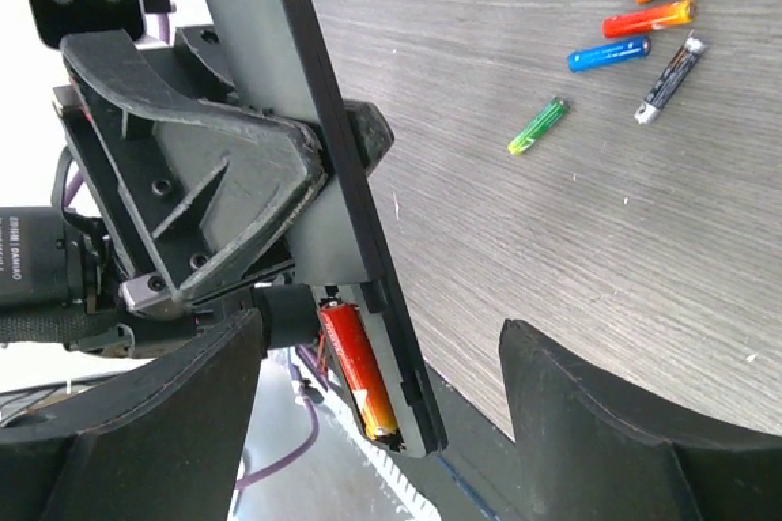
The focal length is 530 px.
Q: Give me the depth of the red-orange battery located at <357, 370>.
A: Depth: 15.6 centimeters.
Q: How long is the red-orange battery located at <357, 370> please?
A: Probably 4.5 centimeters.
